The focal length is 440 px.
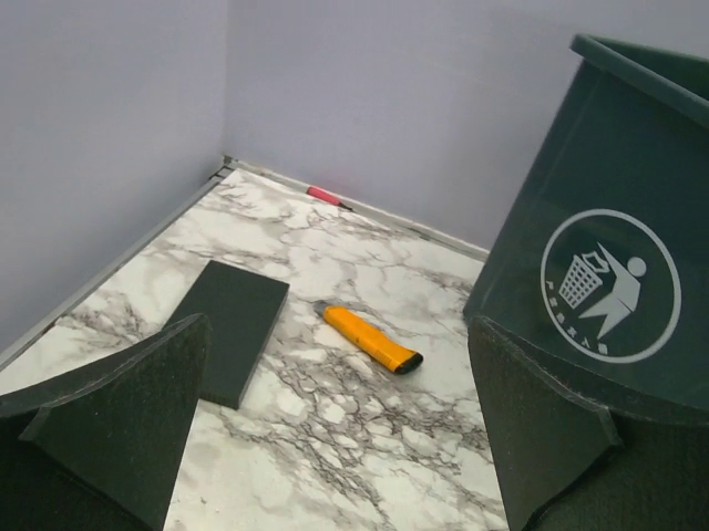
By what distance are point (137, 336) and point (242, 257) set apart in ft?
0.55

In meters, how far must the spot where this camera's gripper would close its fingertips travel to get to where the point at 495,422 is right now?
0.06

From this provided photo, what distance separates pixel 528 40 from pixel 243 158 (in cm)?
47.6

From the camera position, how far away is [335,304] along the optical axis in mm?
542

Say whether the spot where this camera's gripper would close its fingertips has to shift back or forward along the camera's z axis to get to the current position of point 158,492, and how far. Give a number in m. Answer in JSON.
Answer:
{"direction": "back", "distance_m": 0.038}

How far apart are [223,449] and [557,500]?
1.176 ft

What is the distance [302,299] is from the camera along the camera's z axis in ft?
1.77

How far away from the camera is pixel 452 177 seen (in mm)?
669

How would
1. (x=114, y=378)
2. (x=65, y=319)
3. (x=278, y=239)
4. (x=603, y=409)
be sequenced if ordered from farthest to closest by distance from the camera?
1. (x=278, y=239)
2. (x=65, y=319)
3. (x=114, y=378)
4. (x=603, y=409)

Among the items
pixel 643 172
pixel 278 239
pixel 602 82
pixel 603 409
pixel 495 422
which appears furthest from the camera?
pixel 278 239

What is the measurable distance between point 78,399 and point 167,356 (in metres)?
0.04

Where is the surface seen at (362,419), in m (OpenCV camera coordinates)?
(0.005, 0.151, 0.439)

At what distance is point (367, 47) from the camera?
58.9 centimetres

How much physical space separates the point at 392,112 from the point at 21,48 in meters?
0.43

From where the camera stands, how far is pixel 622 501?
6.6 cm

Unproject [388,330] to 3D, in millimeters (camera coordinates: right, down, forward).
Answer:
(37, 73, 535)

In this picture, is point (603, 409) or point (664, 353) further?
point (664, 353)

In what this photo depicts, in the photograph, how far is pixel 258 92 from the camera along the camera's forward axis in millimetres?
672

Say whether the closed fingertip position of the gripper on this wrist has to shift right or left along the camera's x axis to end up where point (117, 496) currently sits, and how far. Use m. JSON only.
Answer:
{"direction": "left", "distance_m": 0.045}

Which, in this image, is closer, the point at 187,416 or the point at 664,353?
the point at 187,416

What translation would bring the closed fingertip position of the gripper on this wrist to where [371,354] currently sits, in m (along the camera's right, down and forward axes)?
(0.022, 0.075, 0.339)

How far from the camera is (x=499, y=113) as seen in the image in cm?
59.4

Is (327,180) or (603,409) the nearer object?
(603,409)

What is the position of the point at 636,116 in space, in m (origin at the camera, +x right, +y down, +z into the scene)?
(0.209, -0.116, 0.323)

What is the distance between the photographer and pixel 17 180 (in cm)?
38.5

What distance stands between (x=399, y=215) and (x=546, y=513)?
663mm

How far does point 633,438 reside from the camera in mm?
61
